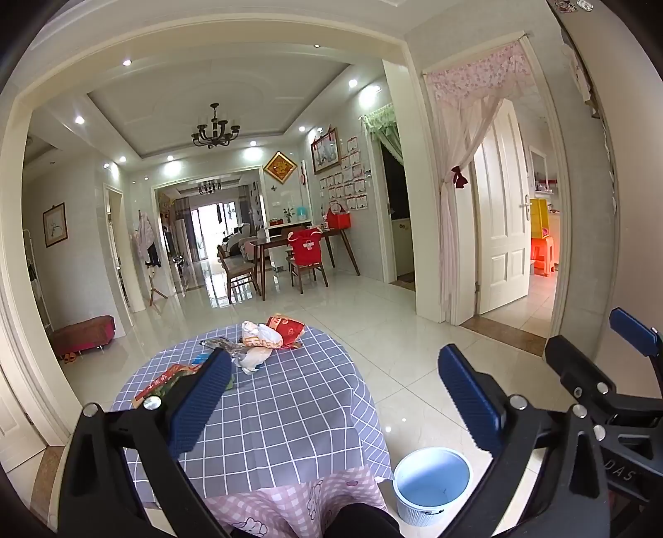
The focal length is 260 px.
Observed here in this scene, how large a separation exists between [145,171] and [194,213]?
1476mm

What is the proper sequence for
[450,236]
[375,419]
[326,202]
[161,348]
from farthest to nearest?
[326,202] → [161,348] → [450,236] → [375,419]

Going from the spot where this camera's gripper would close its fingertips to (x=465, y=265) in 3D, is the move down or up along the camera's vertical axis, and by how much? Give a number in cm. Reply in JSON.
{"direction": "up", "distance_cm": 11.9}

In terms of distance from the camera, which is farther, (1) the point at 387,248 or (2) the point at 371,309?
(1) the point at 387,248

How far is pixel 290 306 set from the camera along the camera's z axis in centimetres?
288.7

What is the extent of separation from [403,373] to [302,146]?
14.347ft

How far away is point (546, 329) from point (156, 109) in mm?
4535

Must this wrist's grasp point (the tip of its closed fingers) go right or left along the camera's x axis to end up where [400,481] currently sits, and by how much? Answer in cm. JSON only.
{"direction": "right", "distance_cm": 23.1}

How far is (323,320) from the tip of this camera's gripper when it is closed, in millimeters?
2328

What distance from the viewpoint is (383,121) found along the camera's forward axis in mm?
2394

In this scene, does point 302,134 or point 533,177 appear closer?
point 533,177

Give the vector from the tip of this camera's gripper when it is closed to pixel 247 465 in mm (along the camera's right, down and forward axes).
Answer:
(-117, 223, 132)

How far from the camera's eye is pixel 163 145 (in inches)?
121.79

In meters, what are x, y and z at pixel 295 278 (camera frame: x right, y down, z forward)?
(-0.599, 0.037, 3.989)

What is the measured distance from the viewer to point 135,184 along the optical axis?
11.099ft

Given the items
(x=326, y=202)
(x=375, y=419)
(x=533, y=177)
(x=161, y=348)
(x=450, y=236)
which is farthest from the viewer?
(x=326, y=202)

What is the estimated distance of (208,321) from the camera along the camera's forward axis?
2704 mm

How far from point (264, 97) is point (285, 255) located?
2767 mm

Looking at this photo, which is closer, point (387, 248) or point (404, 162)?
point (404, 162)

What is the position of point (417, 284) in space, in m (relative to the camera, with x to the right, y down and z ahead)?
(0.730, 0.074, 2.122)

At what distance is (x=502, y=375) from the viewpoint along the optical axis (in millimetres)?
1176

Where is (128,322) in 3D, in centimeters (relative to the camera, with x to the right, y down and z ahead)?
(-281.6, 63.1, 262.9)

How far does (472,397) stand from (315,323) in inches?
91.38

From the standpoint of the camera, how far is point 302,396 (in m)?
0.41

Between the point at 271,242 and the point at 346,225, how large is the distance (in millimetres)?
1089

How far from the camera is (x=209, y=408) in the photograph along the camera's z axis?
0.09 metres

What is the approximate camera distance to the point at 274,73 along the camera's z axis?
2.10 metres
